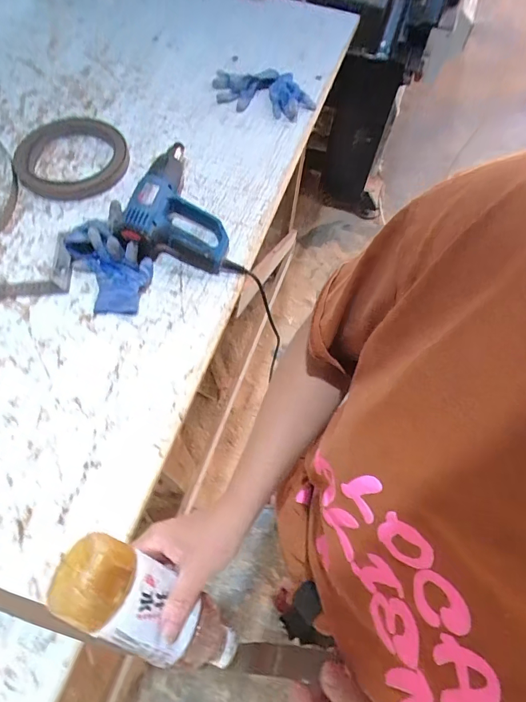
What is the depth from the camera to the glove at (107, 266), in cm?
66.9
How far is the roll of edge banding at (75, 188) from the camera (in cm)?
78.6
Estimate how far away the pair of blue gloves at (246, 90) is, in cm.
80.2
